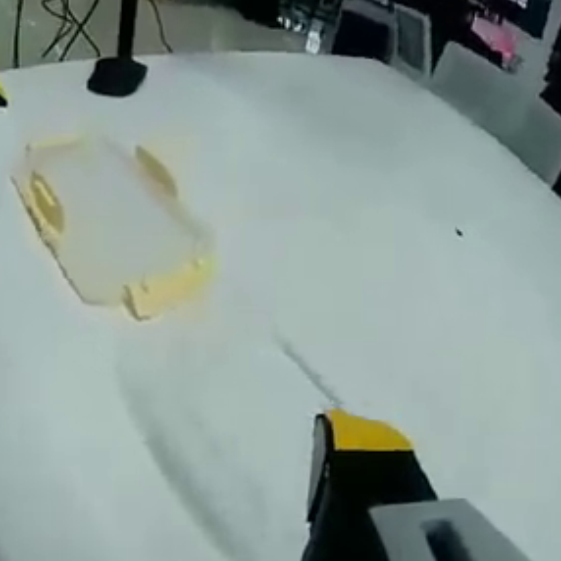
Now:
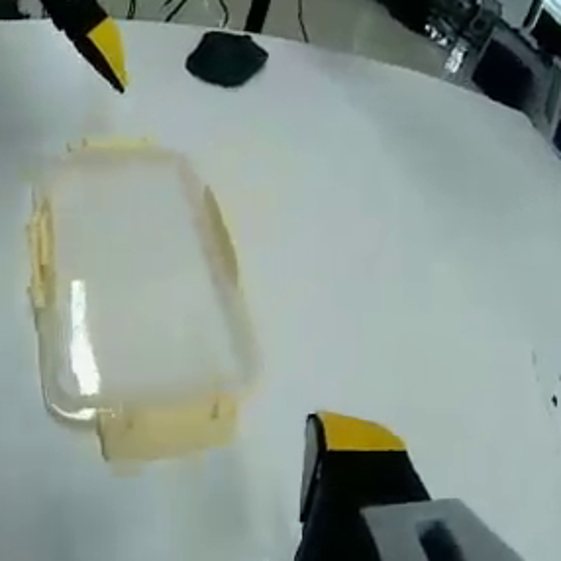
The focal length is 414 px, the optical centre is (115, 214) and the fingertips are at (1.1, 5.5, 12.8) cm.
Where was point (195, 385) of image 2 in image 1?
[173, 256]
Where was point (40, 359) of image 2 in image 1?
[63, 272]
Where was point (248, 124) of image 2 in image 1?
[148, 116]
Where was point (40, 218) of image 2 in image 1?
[32, 187]
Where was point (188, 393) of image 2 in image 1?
[172, 260]
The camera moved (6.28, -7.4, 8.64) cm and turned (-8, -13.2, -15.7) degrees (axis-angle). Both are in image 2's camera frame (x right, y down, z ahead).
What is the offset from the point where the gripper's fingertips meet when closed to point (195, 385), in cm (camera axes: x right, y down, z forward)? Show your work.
Same point in image 1: (173, 256)
Lens distortion: too large to triangulate
Estimated depth: about 19.2 cm
Right of the camera: about 4.0 cm
Down from the camera: about 8.5 cm
From the fingertips = (right, down, depth) - fingertips = (4.0, 8.5, 19.2) - (1.1, 5.5, 12.8) = (2.9, 3.0, 6.4) cm
Between the fingers? no
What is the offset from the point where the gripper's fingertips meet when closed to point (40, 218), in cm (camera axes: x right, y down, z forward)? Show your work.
Same point in image 1: (32, 187)
Lens distortion: small
Corrected for the turn = (32, 187) rotated by (8, 13.2, 15.7) degrees = (145, 121)
Shift in x = 145 - 40 = 105 px
Pixels from centre = 145 - 115 = 30 px
Depth = (focal length * move right - pixels from centre * move ahead) / shift = (414 * 6.28 - 30 * 8.64) / 105 = (2599.92 - 259.2) / 105 = 2340.72 / 105 = 22.3 cm
Right of the camera = (x - centre x) * depth / focal length = (40 - 115) * 22.3 / 414 = -4.0 cm
Down from the camera = (y - centre y) * depth / focal length = (218 - 214) * 22.3 / 414 = 0.2 cm
From the fingertips = (right, down, depth) - fingertips = (-4.0, 0.2, 22.3) - (1.1, 5.5, 12.8) = (-5.1, -5.3, 9.5) cm
Between the fingers? no
